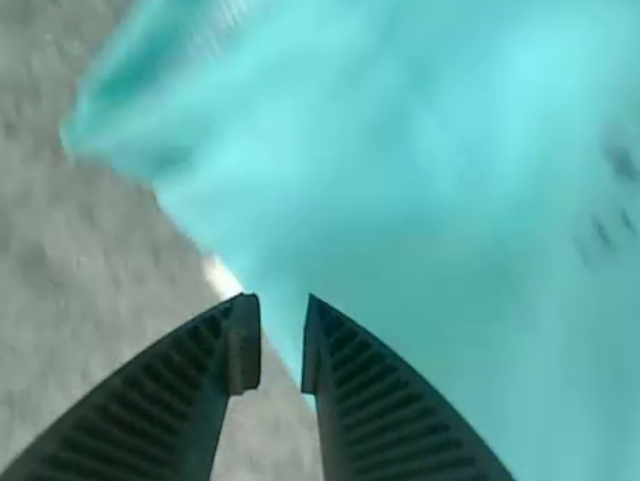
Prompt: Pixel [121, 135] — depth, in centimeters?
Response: 14.1 cm

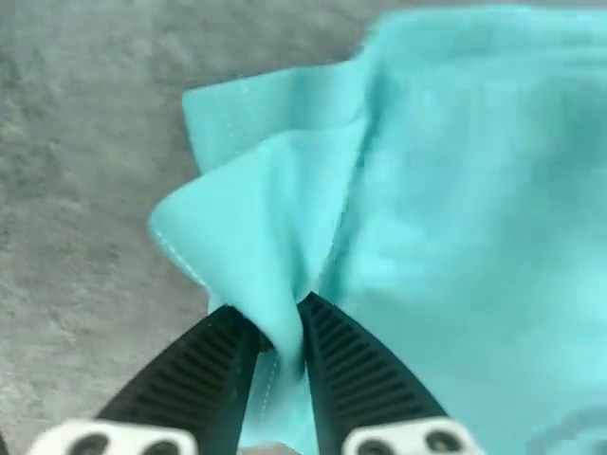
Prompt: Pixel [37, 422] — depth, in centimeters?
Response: 18.8 cm

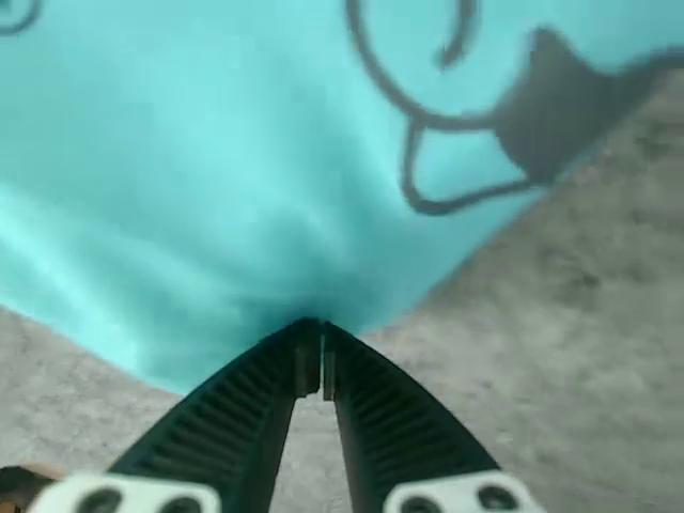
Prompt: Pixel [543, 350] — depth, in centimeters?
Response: 13.5 cm

